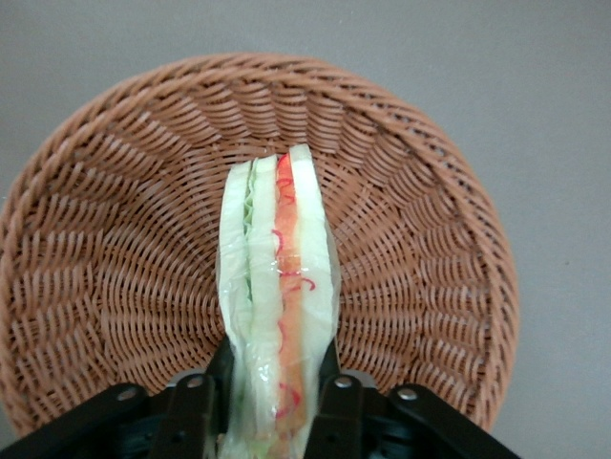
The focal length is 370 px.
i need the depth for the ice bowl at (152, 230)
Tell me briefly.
I can't answer that: there isn't an ice bowl in the photo.

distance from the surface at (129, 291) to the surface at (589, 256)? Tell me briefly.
317 millimetres

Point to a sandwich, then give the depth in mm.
(279, 286), 149 millimetres

